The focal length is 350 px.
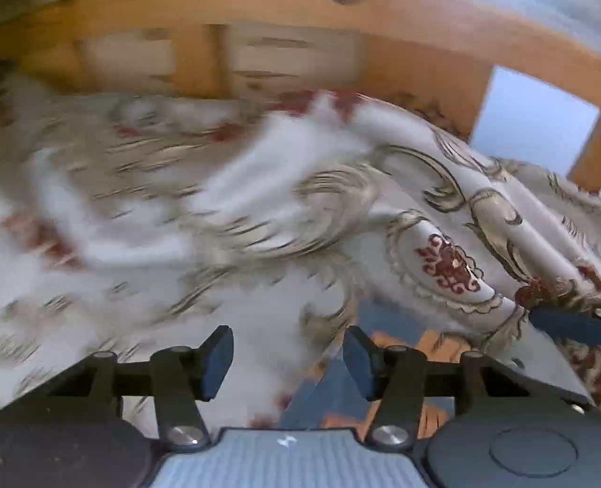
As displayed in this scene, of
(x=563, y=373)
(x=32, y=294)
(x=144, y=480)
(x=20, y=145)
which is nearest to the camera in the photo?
(x=144, y=480)

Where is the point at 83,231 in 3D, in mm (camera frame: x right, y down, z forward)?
(-130, -8, 182)

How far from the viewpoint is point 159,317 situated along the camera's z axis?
0.202 m

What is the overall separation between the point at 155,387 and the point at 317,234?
0.405 ft

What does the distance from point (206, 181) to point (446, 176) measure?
0.402 ft

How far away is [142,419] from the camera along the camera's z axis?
6.62 inches

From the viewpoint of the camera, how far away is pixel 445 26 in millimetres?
233

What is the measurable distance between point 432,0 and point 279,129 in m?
0.184

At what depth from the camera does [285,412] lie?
17.3 centimetres

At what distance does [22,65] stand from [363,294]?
0.509 meters

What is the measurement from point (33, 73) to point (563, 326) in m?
0.605

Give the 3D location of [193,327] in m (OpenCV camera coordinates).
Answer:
(-0.064, 0.050, 0.200)

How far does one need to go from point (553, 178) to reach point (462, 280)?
12.9cm

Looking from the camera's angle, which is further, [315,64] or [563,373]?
[315,64]

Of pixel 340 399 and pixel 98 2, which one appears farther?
pixel 98 2

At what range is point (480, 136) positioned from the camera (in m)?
0.308

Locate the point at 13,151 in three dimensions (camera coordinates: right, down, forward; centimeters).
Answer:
(-25.6, -8.5, 22.8)

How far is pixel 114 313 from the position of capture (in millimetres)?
199

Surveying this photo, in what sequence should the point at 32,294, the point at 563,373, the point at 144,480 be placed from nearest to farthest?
the point at 144,480, the point at 563,373, the point at 32,294

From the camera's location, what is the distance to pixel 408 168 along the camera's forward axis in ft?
0.557

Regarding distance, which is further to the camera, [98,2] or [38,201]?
[98,2]

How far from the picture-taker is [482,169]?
0.167 metres

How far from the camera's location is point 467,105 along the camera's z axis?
11.19 inches
